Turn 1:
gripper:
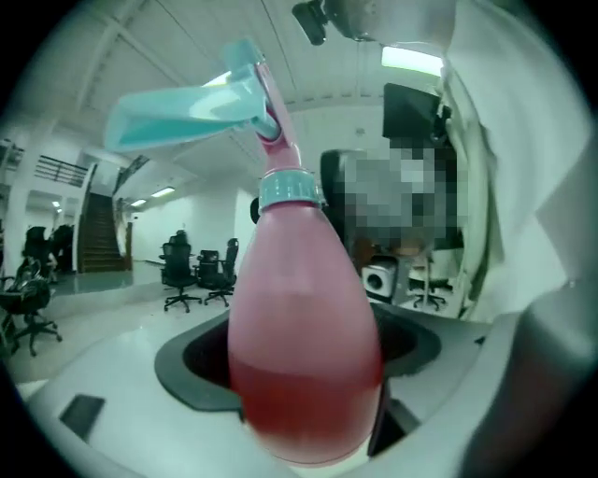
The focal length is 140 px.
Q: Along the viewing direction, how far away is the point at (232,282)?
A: 2.26 m
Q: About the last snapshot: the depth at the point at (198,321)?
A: 1.38 m
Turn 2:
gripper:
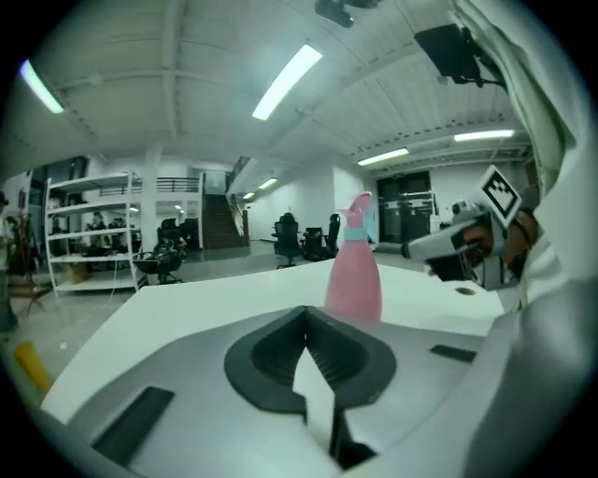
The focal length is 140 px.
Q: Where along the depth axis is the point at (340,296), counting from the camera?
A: 0.16 m
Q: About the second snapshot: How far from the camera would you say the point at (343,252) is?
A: 0.17 m
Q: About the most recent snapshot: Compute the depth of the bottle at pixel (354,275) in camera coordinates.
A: 0.15 m
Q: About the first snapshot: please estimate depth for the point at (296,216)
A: 0.07 m
